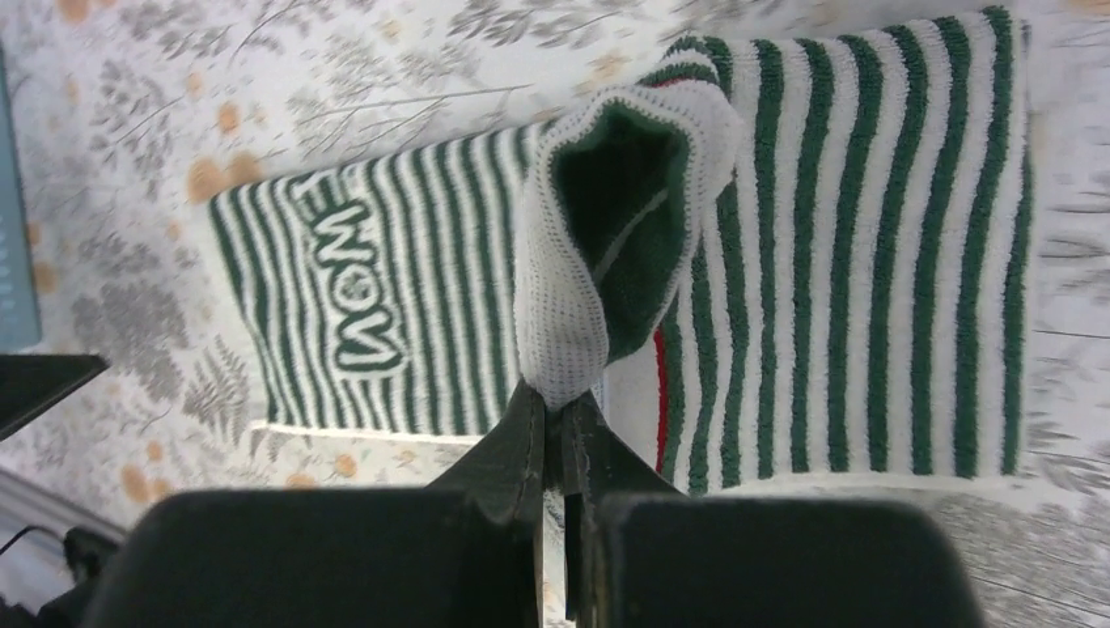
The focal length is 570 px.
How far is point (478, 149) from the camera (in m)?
0.311
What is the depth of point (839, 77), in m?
0.231
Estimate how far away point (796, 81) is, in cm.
23.4
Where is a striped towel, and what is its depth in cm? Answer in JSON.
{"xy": [826, 287], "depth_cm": 25.8}
